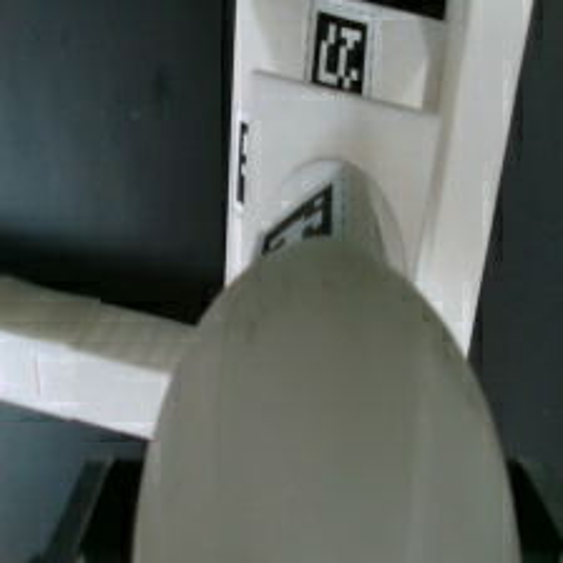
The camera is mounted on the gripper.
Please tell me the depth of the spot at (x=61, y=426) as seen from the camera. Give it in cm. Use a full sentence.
The spot at (x=61, y=426) appears at a camera distance of 21.7cm.
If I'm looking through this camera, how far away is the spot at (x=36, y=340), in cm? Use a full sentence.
The spot at (x=36, y=340) lies at roughly 17.9cm from the camera.
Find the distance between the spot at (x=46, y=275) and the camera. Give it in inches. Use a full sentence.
The spot at (x=46, y=275) is at a depth of 8.0in.
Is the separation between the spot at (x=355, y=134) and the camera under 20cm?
Yep.
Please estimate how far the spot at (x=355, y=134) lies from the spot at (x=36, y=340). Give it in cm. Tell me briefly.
Straight-line distance, the spot at (x=355, y=134) to the spot at (x=36, y=340): 15.1cm.
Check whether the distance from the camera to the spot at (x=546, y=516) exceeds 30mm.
Yep.
